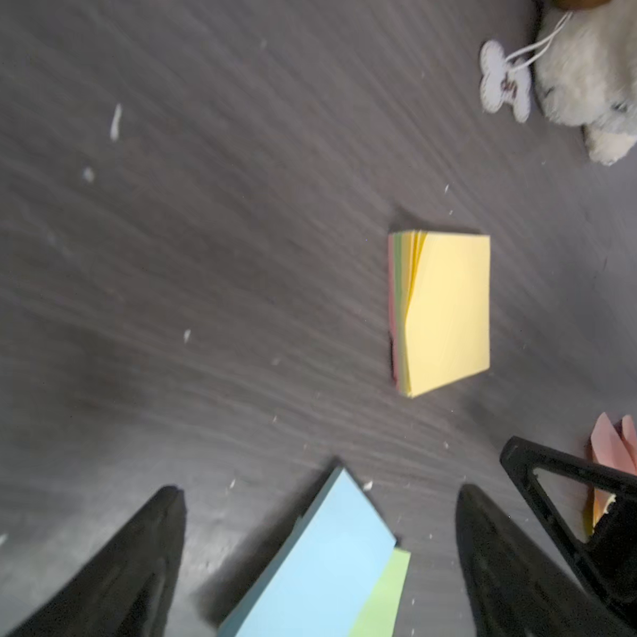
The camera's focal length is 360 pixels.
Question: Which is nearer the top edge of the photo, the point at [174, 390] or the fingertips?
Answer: the point at [174, 390]

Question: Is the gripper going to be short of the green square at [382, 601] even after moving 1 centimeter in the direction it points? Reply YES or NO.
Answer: YES

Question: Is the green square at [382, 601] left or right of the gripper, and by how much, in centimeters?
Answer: right by 3.4 centimeters

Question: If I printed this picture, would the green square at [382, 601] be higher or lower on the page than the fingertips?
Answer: lower

